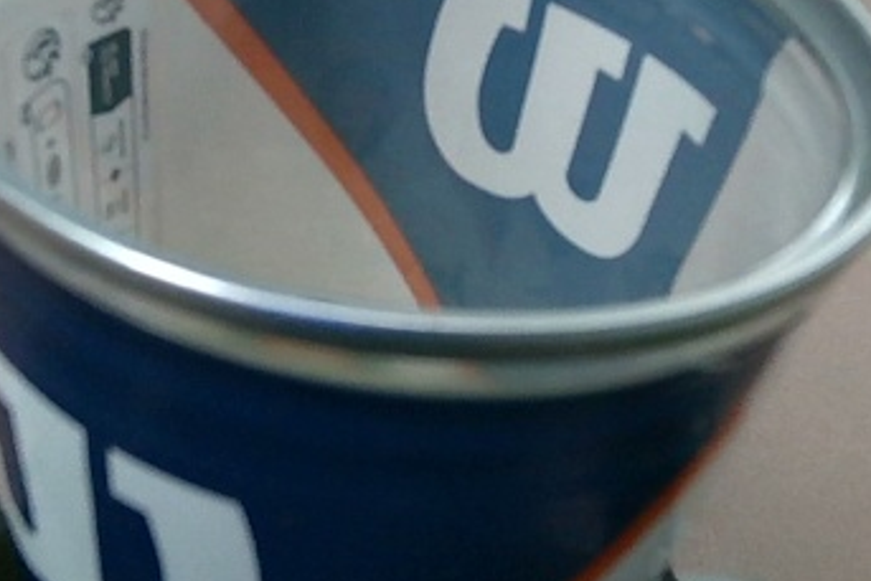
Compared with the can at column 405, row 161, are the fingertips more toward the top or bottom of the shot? bottom
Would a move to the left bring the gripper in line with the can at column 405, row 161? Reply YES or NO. NO
